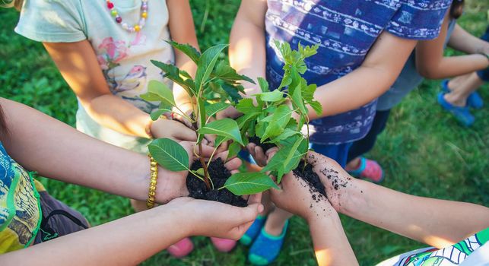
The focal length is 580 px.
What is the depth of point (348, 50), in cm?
87.7
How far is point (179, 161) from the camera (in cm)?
74.4
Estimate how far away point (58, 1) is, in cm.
80.5
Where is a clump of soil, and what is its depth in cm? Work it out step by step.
Position in the image: (218, 183)
Endpoints: (190, 168), (247, 205)
Size in the image = √((247 − 190)² + (205 − 168)²) = 68 px
Physical size ≈ 9.3 cm
Distance = focal length × physical size ÷ size in the image = 580 × 9.3 ÷ 68 = 79.3 cm
